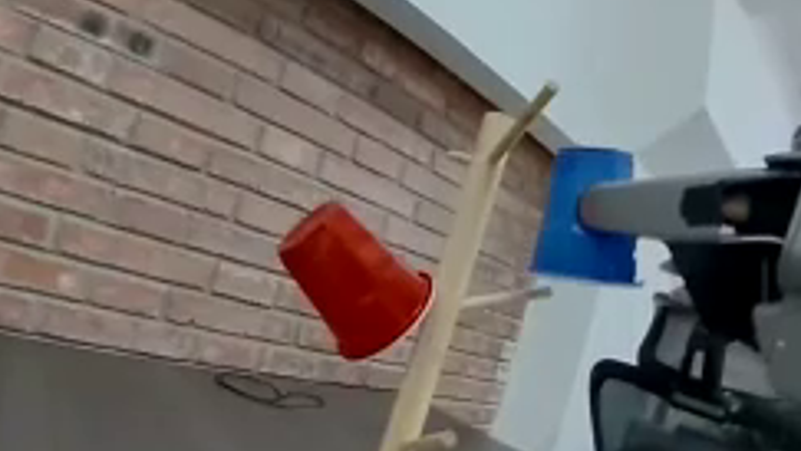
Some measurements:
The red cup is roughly five centimetres across.
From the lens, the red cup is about twenty-seven centimetres away.
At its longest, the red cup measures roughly eight centimetres.
